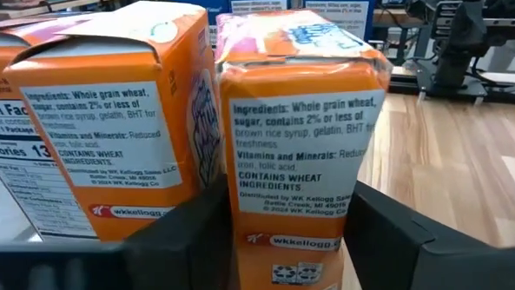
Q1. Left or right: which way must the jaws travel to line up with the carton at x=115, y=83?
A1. left

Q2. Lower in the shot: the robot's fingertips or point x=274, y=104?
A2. the robot's fingertips

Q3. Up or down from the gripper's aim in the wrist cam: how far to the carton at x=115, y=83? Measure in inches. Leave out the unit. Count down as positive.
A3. -1.7

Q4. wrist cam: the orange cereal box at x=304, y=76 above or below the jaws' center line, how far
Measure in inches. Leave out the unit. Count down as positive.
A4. -1.9

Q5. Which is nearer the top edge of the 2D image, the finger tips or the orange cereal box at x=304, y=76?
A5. the orange cereal box at x=304, y=76

